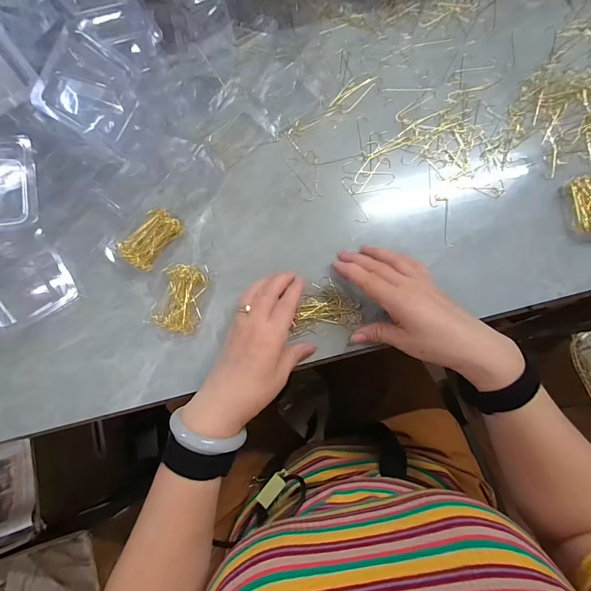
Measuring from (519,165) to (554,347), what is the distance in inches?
9.65

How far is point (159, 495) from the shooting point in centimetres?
29.3

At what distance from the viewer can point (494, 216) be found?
0.412 meters

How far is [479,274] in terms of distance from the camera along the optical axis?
395 mm

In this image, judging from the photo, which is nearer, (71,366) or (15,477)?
(71,366)

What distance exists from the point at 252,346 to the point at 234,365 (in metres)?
0.022

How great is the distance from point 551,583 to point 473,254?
0.292 m

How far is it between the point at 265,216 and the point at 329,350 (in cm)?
17.2

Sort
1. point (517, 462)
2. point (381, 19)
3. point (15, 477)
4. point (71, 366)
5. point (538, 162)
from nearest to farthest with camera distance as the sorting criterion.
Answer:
point (517, 462) < point (71, 366) < point (538, 162) < point (381, 19) < point (15, 477)

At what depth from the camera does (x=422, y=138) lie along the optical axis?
44.0 centimetres

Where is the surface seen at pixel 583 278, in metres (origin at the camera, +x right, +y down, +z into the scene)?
(0.330, -0.020, 0.402)

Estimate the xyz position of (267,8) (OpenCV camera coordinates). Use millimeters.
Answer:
(-38, -396, 484)

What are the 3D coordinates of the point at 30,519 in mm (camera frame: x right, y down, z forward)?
(-491, 415, 649)

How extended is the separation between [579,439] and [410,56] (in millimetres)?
492

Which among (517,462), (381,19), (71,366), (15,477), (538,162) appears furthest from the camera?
(15,477)

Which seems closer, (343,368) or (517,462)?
(517,462)

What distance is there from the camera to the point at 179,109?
1.457ft

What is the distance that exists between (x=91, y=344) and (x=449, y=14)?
0.643 meters

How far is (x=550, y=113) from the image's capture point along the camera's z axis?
1.475ft

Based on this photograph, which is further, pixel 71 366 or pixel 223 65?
pixel 223 65

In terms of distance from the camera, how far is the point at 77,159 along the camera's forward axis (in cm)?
40.3

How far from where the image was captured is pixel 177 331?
0.377 metres

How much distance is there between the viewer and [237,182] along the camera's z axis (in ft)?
1.398
